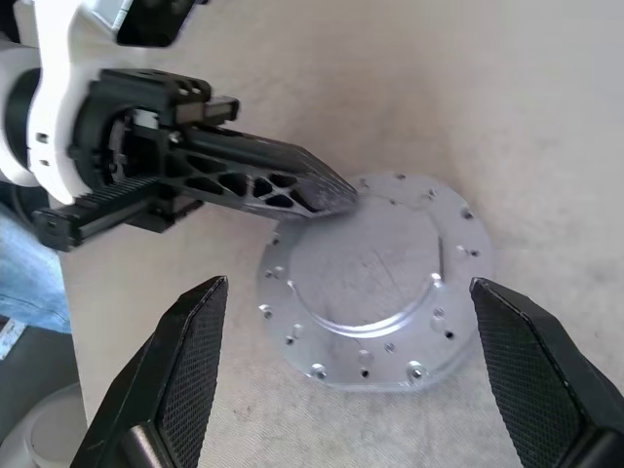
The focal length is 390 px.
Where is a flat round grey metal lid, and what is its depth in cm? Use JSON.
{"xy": [376, 283], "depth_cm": 14.6}
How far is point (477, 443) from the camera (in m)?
0.14
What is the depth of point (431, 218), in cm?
15.8
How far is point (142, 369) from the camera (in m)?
0.07
